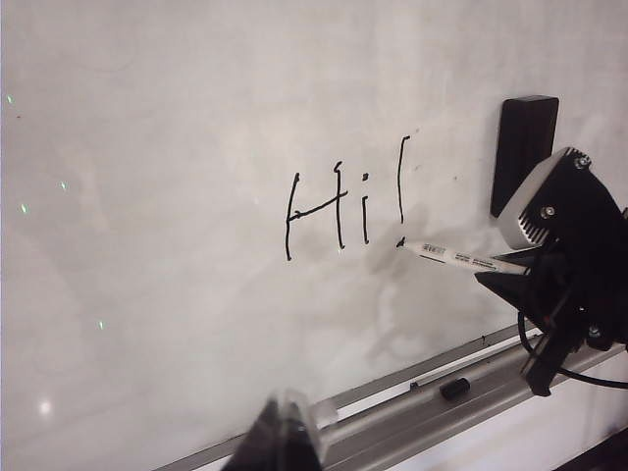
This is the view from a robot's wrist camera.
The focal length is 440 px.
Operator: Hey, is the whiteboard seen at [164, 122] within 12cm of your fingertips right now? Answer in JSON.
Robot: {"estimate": false}
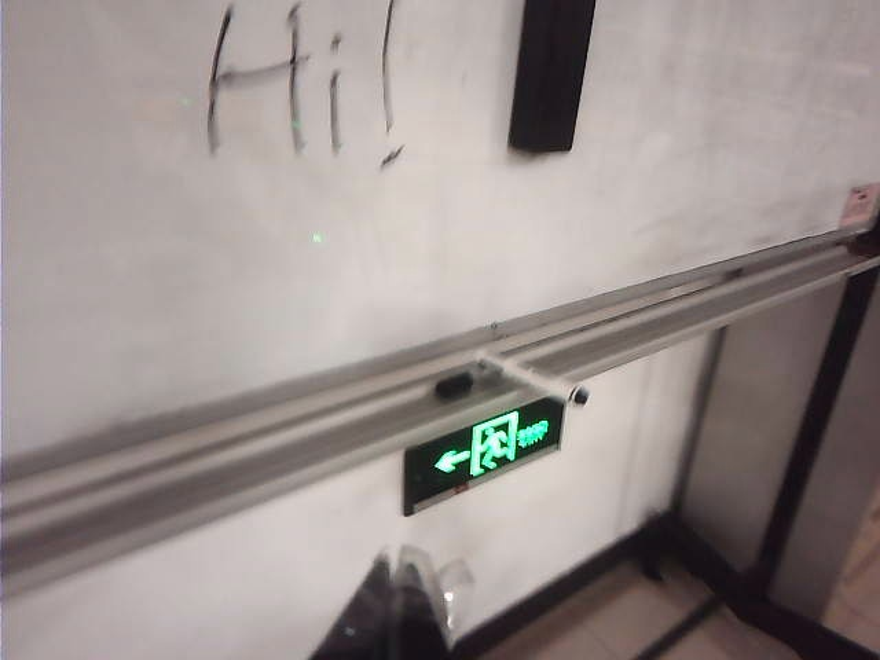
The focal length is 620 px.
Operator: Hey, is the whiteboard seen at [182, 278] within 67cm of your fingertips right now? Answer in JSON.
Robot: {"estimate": true}
